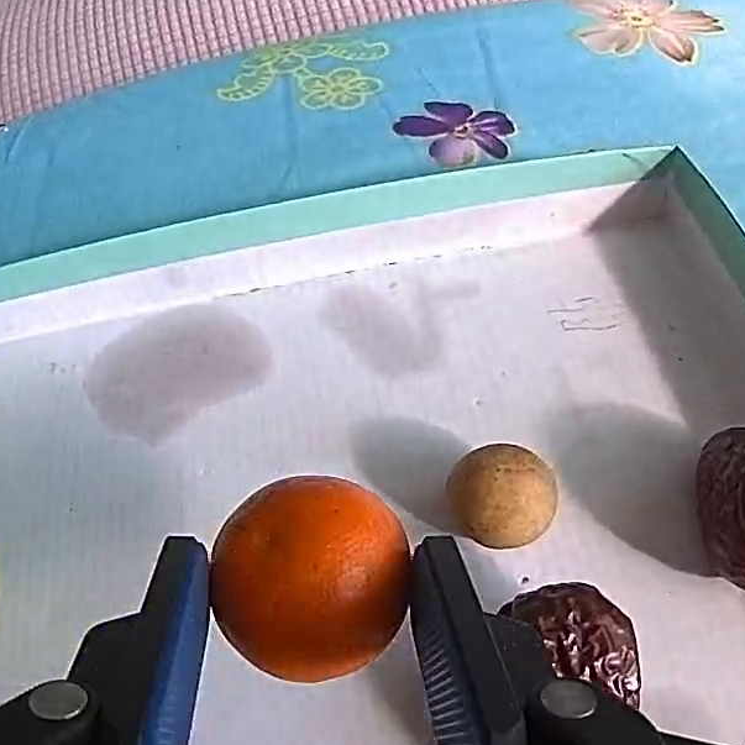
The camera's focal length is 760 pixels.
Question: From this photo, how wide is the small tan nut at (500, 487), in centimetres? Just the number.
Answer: 2.6

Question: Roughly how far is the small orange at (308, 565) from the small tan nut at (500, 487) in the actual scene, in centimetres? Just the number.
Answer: 7.2

